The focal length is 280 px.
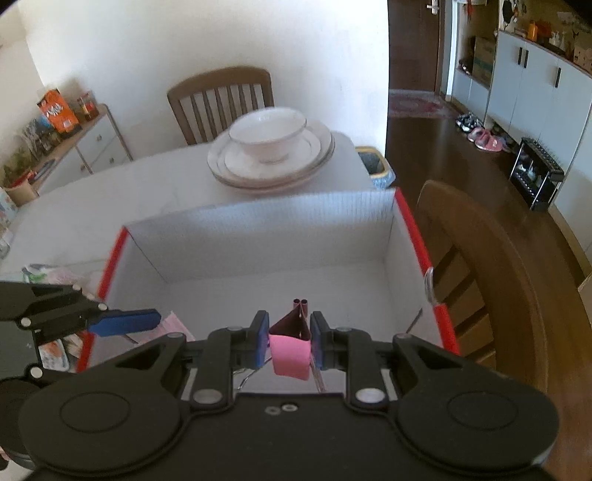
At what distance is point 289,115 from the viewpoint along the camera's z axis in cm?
39.2

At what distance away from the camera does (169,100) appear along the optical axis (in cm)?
95.5

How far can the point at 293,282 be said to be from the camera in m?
0.303

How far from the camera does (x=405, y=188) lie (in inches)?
58.84

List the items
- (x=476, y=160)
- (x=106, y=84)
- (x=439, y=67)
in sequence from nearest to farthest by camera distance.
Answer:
1. (x=106, y=84)
2. (x=476, y=160)
3. (x=439, y=67)

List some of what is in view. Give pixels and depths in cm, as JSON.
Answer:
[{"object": "table", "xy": [93, 207], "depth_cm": 47.5}, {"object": "box", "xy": [259, 218], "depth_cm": 25.2}]

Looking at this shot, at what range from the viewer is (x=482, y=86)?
1.664 meters

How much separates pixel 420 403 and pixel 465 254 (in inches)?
13.76

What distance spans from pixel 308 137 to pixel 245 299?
0.906ft

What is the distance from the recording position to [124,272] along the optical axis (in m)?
0.236

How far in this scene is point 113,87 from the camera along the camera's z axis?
905 millimetres

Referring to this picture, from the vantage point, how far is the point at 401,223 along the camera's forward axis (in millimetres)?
222

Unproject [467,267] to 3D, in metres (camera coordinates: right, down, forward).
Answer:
(0.256, 0.038, 0.352)

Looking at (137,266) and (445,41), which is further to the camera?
(445,41)

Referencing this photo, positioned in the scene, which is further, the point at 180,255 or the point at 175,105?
the point at 175,105

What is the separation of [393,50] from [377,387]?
289.7cm

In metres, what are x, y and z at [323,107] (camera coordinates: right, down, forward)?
(0.122, -0.578, 1.100)

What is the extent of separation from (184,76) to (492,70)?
2.174 m
